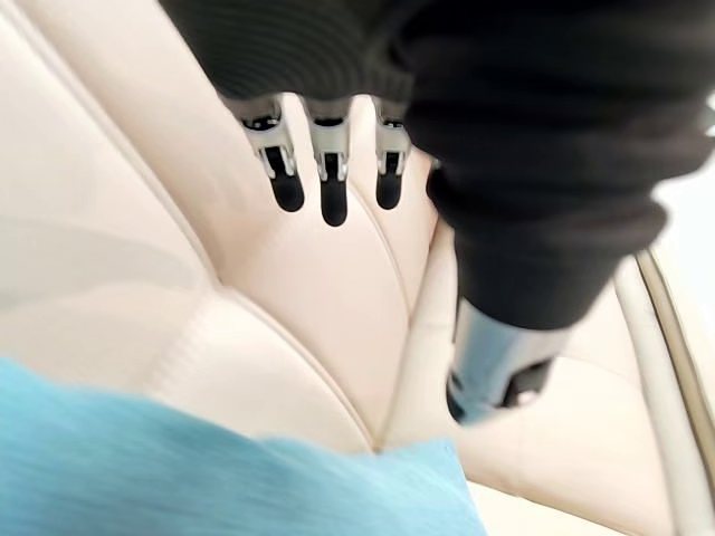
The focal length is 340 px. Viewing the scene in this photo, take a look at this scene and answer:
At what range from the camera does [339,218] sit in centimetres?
19.0

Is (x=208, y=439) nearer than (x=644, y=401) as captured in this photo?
Yes

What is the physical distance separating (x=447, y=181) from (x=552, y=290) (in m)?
0.034

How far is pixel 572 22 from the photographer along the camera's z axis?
0.141 ft

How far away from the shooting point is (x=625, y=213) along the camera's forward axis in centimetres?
6.2

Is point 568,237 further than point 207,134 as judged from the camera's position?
No

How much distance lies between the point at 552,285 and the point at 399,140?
11.1 cm

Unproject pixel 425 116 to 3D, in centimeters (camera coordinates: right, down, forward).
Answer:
(1.1, -3.0, 6.3)

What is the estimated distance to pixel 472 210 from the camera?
6.7 centimetres

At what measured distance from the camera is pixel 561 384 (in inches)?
18.34

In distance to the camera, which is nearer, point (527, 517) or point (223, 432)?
point (223, 432)

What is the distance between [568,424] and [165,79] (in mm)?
538

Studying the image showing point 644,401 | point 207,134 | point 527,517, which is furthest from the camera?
point 644,401

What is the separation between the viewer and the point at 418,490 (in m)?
0.205

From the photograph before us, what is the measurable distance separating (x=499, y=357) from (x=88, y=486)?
140 millimetres

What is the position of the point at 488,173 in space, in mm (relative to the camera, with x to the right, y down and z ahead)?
(22, -19, 60)

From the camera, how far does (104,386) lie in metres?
0.162

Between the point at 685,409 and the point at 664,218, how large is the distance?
1.919ft

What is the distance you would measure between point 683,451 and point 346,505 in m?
0.507

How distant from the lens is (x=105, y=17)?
0.183m

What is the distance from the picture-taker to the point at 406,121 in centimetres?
6.8

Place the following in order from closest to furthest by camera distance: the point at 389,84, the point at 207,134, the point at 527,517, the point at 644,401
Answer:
the point at 389,84 < the point at 207,134 < the point at 527,517 < the point at 644,401

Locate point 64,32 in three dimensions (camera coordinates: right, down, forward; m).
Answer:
(-0.150, -0.122, 0.164)
